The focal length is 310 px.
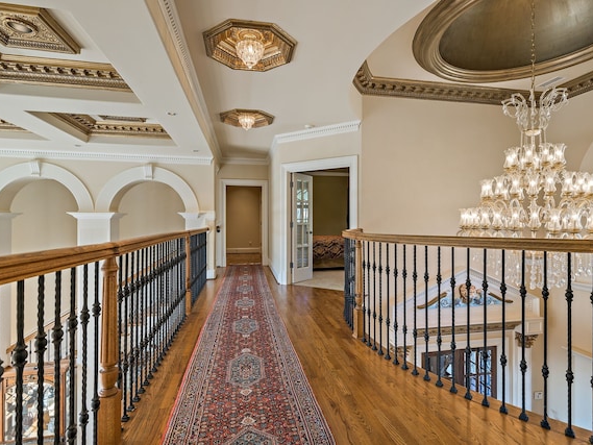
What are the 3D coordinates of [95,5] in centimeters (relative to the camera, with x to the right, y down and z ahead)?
(-110, -119, 172)

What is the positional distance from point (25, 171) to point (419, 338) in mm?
7092

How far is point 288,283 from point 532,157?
3.76 m

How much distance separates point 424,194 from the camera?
175 inches

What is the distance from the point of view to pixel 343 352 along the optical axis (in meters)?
2.53

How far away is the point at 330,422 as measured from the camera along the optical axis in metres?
1.65

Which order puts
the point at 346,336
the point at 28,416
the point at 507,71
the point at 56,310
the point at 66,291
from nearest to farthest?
1. the point at 56,310
2. the point at 346,336
3. the point at 507,71
4. the point at 28,416
5. the point at 66,291

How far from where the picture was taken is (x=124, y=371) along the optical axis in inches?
68.9

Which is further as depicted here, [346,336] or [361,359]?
[346,336]

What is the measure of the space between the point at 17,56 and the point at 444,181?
5.13 meters

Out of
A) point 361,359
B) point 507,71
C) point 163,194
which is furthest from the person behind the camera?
point 163,194

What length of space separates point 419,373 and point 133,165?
589cm

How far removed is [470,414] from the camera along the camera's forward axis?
1.69m

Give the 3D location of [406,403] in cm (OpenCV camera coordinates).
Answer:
(66, 108, 181)

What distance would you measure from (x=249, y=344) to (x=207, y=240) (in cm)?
356

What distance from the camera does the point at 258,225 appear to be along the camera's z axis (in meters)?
10.3

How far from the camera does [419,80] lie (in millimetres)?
4230

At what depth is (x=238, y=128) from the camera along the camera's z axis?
16.4 feet

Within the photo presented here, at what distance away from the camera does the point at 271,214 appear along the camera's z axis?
6.94 m

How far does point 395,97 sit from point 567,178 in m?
2.33

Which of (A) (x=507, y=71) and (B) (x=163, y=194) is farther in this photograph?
(B) (x=163, y=194)

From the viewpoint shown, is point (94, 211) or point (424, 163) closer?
point (424, 163)

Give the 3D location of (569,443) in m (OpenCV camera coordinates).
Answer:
(1.31, 1.06, 1.43)
